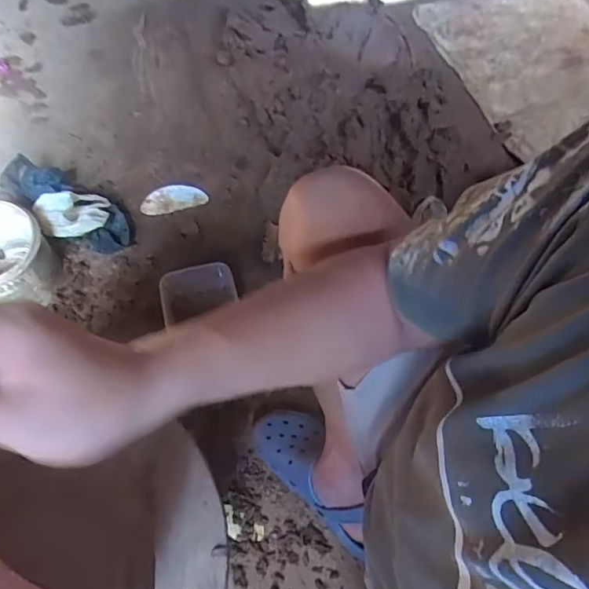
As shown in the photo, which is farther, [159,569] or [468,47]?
[468,47]

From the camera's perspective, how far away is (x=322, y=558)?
72.3cm

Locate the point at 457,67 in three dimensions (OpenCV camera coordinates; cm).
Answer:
(39.7, -55.5, 120.4)

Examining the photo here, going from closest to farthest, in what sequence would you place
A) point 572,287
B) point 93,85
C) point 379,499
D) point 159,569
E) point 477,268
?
point 572,287, point 477,268, point 379,499, point 159,569, point 93,85

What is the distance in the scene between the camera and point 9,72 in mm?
1137

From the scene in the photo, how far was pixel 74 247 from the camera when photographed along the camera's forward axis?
0.93 meters

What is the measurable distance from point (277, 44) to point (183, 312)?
2.200ft

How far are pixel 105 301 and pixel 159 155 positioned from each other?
0.37 metres

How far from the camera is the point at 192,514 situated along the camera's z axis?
0.50 metres

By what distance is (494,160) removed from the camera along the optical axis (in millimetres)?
1121

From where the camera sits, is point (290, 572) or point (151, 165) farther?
point (151, 165)

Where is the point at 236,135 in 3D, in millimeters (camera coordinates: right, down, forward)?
(-130, -354, 1075)

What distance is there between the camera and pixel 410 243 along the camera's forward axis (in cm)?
36.0

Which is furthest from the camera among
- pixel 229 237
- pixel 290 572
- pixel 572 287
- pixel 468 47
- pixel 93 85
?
pixel 468 47

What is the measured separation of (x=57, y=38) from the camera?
1194 millimetres

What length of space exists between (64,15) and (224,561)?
52.35 inches

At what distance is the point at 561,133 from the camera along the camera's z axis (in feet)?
3.80

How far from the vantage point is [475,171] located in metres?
1.05

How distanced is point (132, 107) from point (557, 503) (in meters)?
1.15

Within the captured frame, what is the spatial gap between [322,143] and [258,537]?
0.71 m

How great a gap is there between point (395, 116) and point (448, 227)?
67.1 cm

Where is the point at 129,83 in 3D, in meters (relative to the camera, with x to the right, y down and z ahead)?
(-0.384, -0.489, 1.117)

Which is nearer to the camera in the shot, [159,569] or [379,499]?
[379,499]
